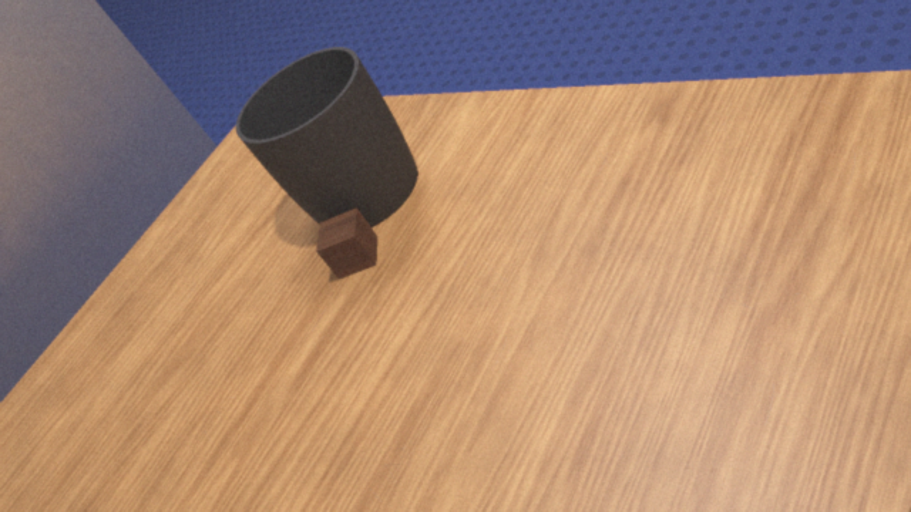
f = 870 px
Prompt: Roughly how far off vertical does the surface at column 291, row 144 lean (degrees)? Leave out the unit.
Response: 0

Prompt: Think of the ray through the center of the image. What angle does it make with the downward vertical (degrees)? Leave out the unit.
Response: 52

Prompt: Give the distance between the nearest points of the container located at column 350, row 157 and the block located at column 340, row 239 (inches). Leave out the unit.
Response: 0.4

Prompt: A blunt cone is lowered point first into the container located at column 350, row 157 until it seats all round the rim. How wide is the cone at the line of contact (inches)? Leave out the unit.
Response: 4.5

